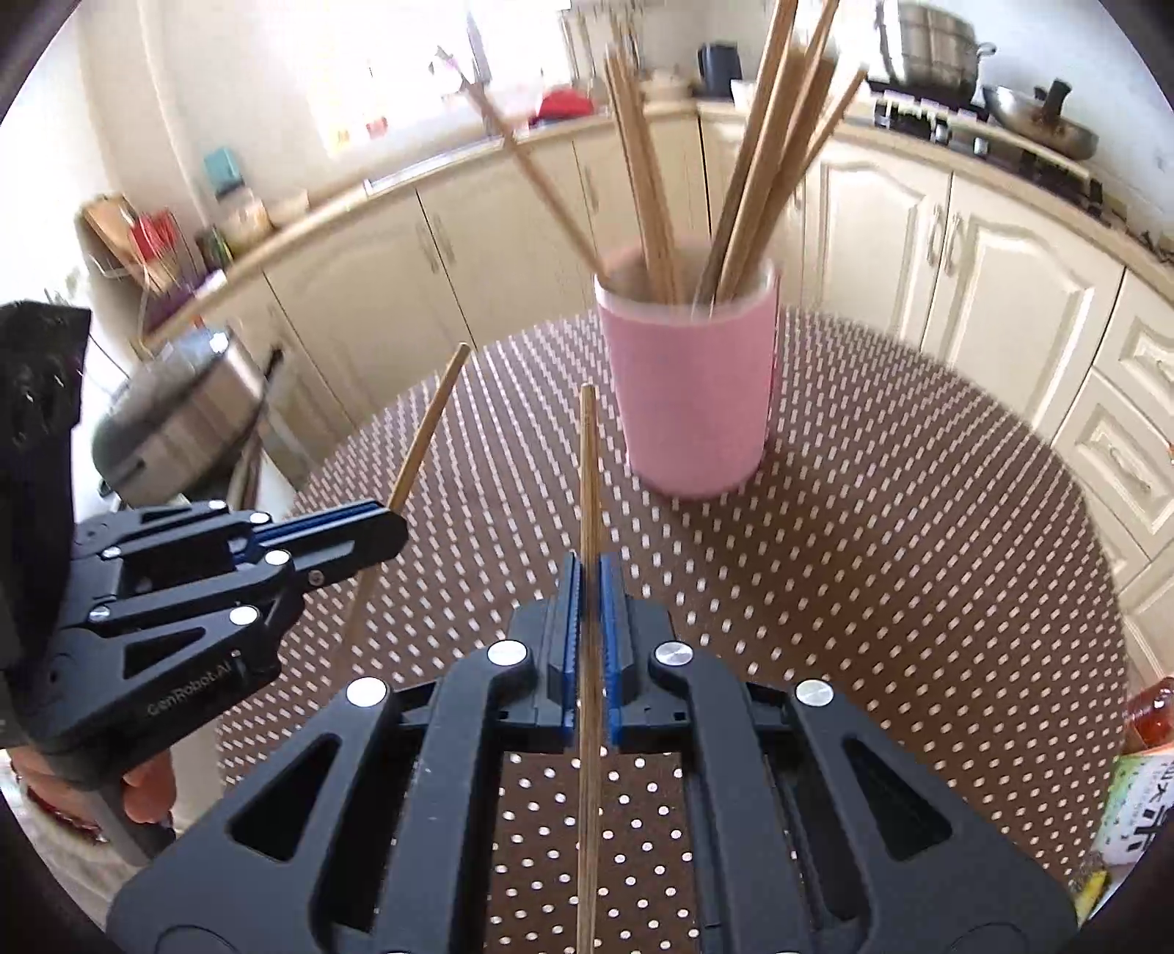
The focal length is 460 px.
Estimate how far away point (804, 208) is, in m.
0.938
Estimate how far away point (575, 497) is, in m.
0.249
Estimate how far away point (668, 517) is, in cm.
22.9
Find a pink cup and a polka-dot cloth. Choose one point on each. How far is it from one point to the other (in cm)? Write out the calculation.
Pink cup: pixel (690, 376), depth ≈ 17.6 cm
Polka-dot cloth: pixel (907, 551), depth ≈ 18.0 cm
Offset in the image plane ≈ 14.1 cm
Depth offset = 18.0 - 17.6 = 0.4 cm
Distance = √(offset in the image plane² + depth offset²) = √(14.1² + 0.4²) = 14.1 cm
